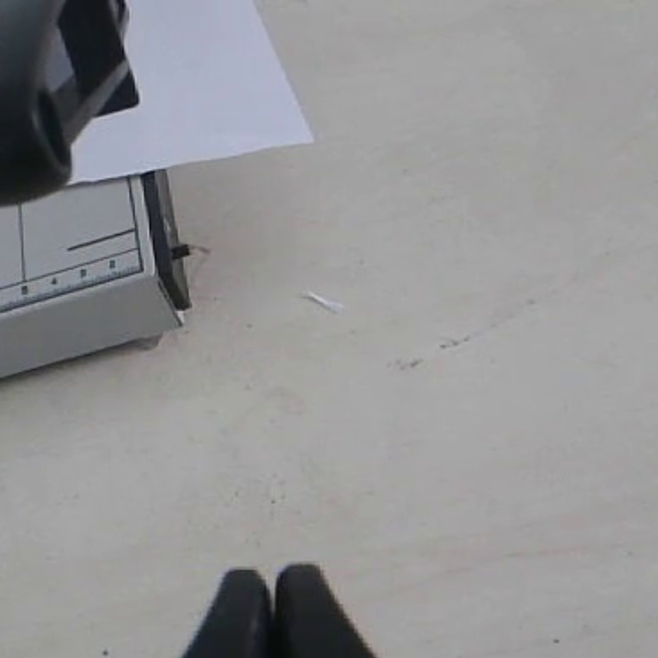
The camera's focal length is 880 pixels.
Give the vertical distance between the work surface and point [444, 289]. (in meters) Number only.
0.000
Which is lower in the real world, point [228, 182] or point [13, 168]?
point [228, 182]
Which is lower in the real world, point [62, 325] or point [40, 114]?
point [62, 325]
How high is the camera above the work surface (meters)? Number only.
0.256
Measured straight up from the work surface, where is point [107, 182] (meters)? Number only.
0.038
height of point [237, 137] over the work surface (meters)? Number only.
0.035
